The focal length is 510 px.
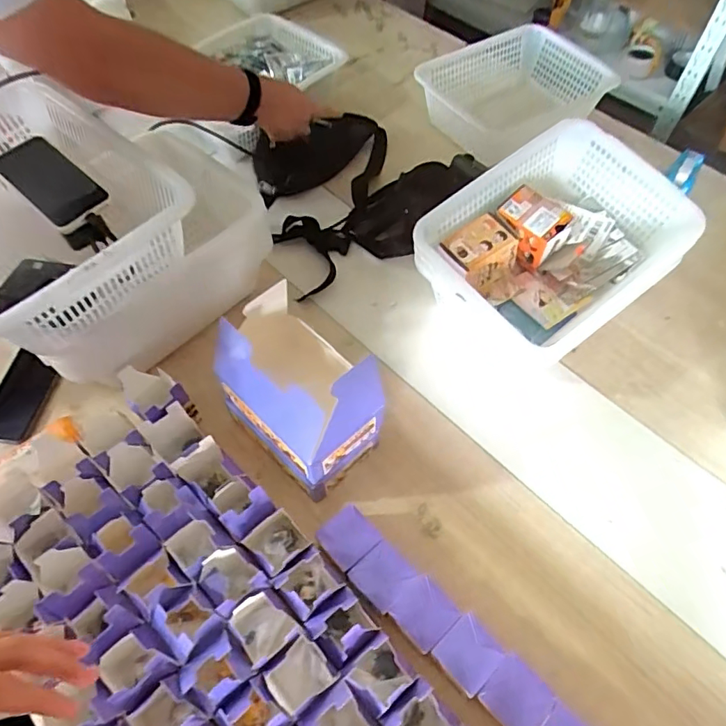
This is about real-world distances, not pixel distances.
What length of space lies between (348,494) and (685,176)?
33.72 inches

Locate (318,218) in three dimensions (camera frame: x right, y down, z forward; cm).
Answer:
(-8.1, -26.6, 96.9)

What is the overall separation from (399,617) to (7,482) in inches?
18.94

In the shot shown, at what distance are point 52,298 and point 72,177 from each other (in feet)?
0.940

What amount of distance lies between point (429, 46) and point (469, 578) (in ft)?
4.170

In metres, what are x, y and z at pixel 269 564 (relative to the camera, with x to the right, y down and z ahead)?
(-0.104, 0.225, 0.565)

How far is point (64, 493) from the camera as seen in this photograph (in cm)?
60.2

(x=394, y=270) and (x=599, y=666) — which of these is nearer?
(x=599, y=666)

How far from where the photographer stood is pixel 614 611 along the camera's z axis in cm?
60.2

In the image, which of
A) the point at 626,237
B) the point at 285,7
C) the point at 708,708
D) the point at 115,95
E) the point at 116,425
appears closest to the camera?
the point at 708,708

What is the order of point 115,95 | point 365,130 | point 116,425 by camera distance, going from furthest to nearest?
point 365,130 → point 116,425 → point 115,95

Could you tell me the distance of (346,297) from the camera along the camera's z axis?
0.881 meters

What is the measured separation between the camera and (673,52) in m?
1.491

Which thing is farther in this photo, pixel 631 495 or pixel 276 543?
pixel 631 495

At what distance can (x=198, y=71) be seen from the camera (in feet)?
1.961

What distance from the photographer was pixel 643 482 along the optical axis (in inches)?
26.42

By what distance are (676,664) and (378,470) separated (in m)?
0.419

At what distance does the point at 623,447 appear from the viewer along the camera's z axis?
695mm

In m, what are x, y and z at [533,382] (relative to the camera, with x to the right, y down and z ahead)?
(0.251, 0.030, 0.747)

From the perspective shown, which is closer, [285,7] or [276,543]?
[276,543]

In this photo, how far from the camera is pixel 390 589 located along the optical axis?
0.562 meters

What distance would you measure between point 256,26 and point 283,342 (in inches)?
33.54

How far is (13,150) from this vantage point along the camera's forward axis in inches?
27.57
